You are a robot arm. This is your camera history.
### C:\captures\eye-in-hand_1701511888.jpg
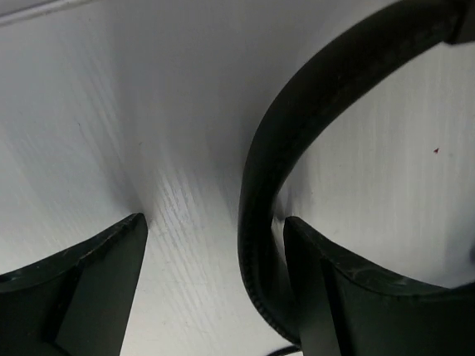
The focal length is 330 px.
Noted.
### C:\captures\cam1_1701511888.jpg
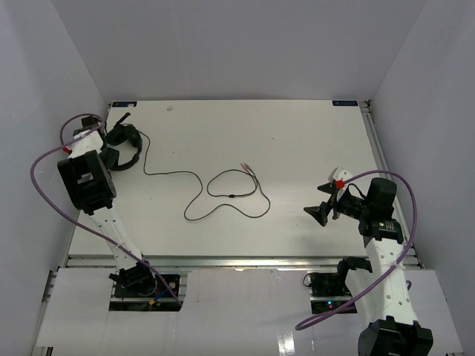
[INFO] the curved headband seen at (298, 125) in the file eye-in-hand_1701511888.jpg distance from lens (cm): 8.9
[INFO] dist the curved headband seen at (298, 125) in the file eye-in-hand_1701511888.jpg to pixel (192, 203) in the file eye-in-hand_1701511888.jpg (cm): 7.5
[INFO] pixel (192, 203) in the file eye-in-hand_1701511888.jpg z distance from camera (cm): 14.9
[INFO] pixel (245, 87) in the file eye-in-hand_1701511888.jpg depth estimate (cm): 12.5
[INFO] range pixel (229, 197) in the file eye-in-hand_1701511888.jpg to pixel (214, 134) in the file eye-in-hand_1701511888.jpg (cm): 3.1
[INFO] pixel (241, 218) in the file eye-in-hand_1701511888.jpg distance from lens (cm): 10.8
